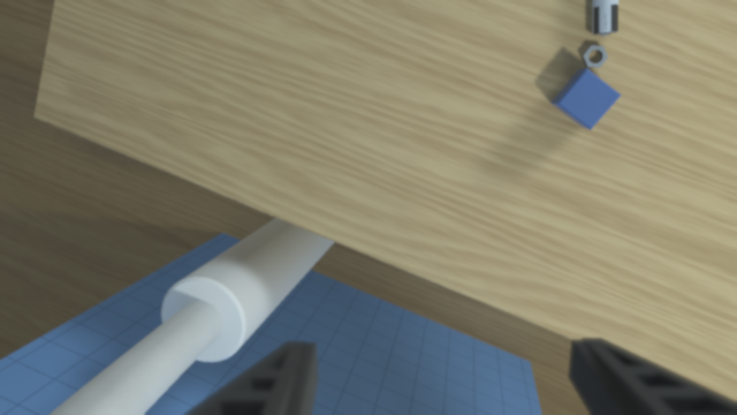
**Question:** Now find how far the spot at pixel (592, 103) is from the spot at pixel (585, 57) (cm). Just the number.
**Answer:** 4.3

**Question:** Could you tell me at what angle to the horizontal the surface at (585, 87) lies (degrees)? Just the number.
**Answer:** 0

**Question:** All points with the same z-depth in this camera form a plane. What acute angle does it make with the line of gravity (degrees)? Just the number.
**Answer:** 74

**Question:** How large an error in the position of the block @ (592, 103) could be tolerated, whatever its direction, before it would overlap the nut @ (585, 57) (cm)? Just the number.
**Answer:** 0.5

